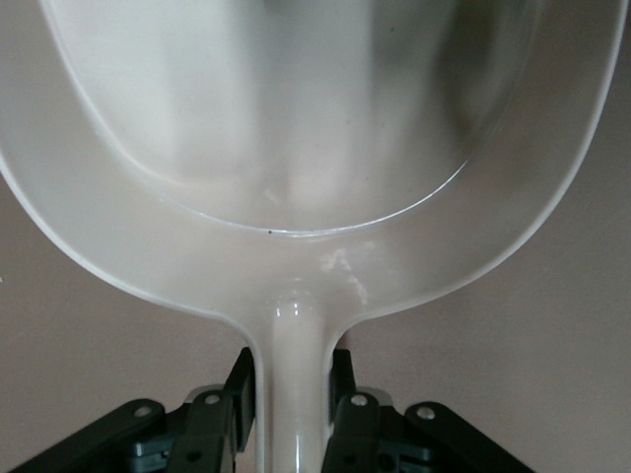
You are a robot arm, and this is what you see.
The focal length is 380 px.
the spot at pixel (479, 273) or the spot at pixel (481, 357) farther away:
The spot at pixel (481, 357).
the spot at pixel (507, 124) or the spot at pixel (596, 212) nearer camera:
The spot at pixel (507, 124).
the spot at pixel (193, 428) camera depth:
0.100 metres.
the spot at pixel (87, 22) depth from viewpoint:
0.155 metres.
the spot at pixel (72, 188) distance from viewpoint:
0.145 metres.
